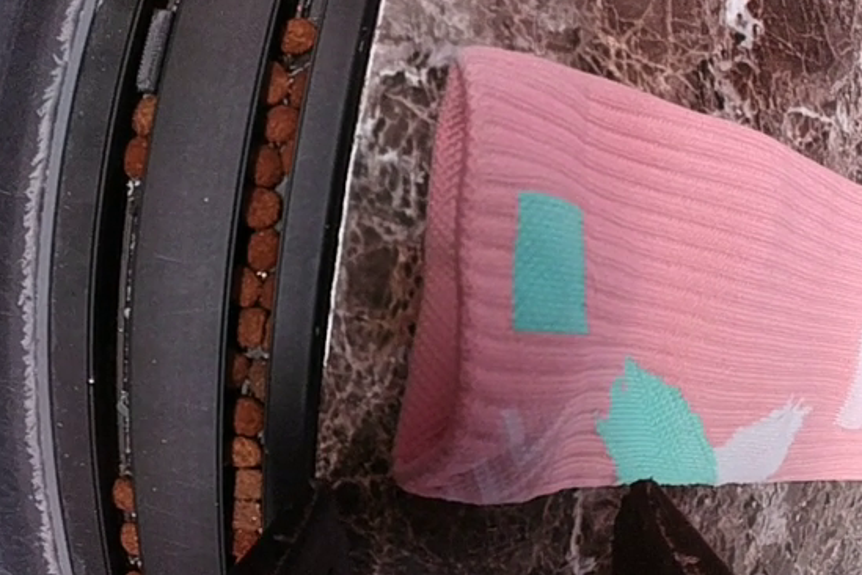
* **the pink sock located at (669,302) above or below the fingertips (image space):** above
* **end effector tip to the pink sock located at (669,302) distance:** 5.8 centimeters
